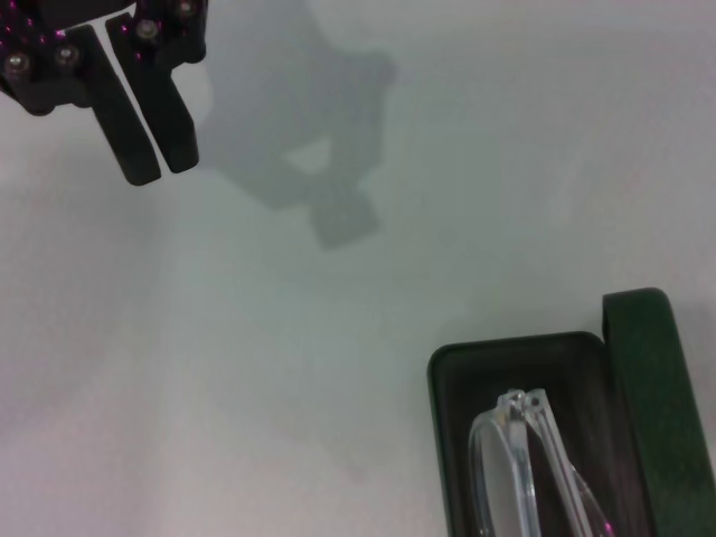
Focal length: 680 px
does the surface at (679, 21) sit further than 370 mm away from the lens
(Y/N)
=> N
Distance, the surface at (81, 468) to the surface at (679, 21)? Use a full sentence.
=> Going straight from the surface at (81, 468) to the surface at (679, 21) covers 305 mm.
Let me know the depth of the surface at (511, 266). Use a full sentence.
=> The camera is separated from the surface at (511, 266) by 272 mm.
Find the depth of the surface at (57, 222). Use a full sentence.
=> The surface at (57, 222) lies at roughly 284 mm from the camera.
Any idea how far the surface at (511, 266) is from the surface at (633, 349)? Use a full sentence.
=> The distance of the surface at (511, 266) from the surface at (633, 349) is about 90 mm.
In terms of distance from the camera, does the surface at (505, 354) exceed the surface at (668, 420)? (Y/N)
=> Y
